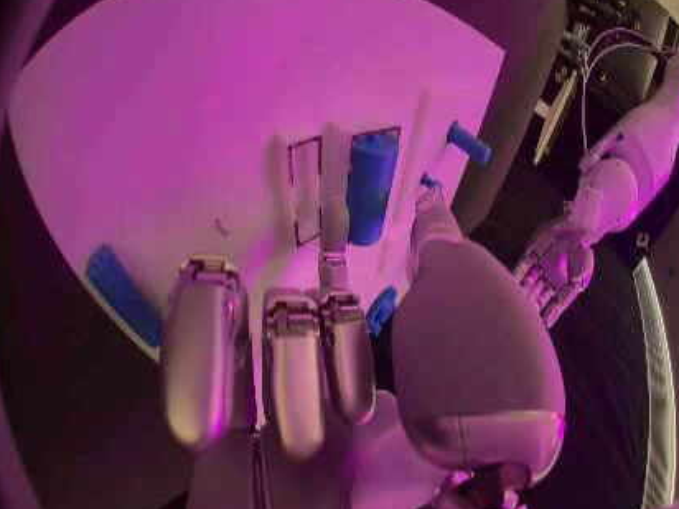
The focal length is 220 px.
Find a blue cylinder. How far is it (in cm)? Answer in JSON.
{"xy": [374, 155], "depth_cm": 11.8}
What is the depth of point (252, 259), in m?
0.128
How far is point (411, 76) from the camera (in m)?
0.136
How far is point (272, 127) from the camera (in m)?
0.094
